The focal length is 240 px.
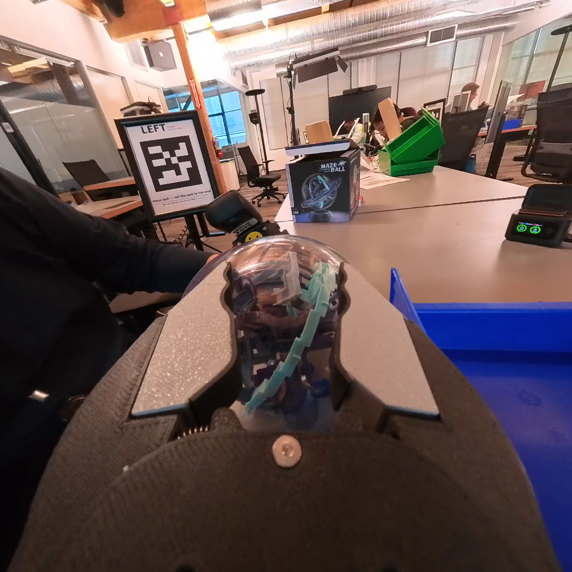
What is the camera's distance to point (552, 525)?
0.14 meters

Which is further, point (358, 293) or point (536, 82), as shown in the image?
point (536, 82)

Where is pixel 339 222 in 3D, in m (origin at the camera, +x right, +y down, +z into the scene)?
(0.150, -0.179, 0.677)

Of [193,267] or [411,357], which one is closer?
[411,357]

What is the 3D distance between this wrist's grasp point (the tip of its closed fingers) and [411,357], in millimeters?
94

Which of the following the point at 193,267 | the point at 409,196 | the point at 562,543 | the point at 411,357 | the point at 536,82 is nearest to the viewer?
the point at 411,357

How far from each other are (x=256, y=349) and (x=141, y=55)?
289.87 inches

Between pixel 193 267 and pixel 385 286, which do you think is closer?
pixel 385 286

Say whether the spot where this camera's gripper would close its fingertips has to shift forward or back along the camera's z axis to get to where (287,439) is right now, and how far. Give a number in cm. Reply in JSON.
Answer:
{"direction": "back", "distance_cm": 10.1}

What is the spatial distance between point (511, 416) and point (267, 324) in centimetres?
22.1

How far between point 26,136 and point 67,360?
4691 millimetres

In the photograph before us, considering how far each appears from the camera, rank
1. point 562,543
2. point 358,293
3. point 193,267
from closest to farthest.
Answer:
point 358,293
point 562,543
point 193,267

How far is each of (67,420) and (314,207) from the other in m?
0.65

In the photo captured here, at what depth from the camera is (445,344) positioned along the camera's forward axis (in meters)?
0.27

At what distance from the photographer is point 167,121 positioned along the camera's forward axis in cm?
75.8

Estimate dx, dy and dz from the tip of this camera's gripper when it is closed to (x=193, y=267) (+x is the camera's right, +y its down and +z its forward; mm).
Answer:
(-166, -18, 278)

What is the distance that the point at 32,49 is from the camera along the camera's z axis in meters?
3.15

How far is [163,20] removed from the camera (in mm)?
4034

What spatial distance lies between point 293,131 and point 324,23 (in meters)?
5.52

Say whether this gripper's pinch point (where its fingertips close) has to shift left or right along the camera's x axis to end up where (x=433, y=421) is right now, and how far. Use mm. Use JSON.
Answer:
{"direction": "right", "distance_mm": 37}

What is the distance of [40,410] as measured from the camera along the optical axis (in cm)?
26.4

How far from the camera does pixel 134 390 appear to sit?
0.07 metres

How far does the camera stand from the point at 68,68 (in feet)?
11.92

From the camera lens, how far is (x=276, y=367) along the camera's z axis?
0.438ft

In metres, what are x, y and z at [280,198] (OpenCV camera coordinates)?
(-0.109, -1.736, 4.748)

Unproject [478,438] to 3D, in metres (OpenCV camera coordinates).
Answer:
(0.045, 0.035, 0.056)

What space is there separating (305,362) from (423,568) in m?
0.11
